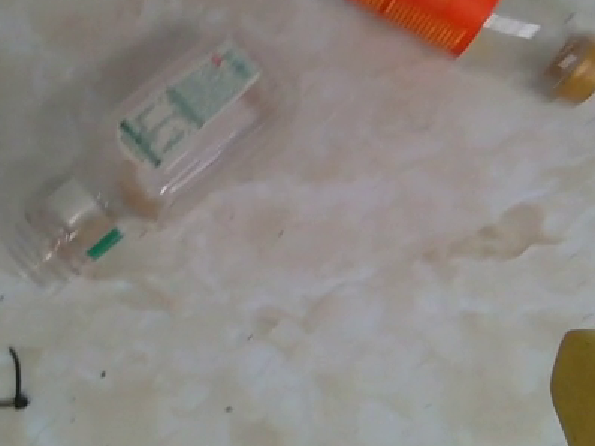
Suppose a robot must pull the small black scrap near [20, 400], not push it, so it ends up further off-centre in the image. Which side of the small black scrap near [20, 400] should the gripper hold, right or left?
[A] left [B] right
[A] left
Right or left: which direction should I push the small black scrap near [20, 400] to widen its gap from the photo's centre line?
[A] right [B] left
[B] left
